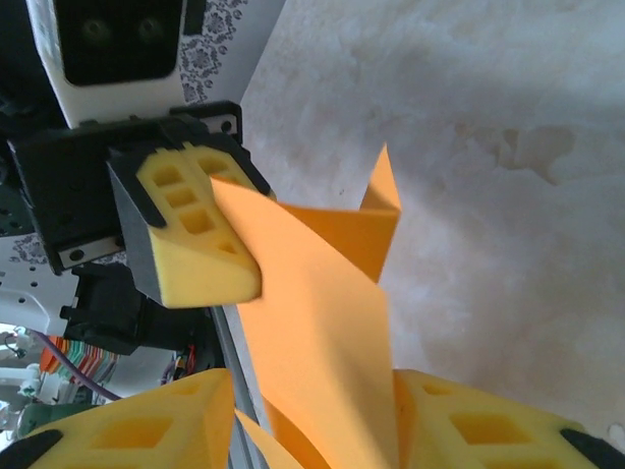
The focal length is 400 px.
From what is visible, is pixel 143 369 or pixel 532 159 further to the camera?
pixel 143 369

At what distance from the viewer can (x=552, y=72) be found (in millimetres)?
203

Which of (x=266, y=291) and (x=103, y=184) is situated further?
(x=103, y=184)

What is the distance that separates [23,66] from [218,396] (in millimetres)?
190

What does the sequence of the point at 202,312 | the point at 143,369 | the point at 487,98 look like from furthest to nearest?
the point at 143,369
the point at 202,312
the point at 487,98

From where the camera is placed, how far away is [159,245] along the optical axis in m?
0.127

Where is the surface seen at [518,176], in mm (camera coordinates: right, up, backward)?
(104, 29, -202)

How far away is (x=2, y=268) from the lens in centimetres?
37.5

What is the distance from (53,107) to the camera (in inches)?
7.81

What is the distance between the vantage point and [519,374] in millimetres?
174

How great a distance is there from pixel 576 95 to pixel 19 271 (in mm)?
462

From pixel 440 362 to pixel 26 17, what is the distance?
261mm

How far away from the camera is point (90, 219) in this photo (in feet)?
0.542

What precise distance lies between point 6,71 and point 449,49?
25.5 centimetres

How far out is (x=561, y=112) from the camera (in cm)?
19.3

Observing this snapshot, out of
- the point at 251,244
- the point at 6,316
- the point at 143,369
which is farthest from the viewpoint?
the point at 143,369

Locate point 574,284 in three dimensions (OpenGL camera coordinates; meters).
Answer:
(0.110, -0.021, -0.167)

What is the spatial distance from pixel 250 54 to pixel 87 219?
0.596 metres

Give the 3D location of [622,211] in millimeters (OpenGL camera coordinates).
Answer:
(124, 9, -160)

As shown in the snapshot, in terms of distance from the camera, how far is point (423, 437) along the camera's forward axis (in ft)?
0.226

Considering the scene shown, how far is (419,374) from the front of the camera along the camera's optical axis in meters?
0.086

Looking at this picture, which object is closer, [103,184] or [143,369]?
[103,184]

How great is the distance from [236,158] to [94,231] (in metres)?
0.070
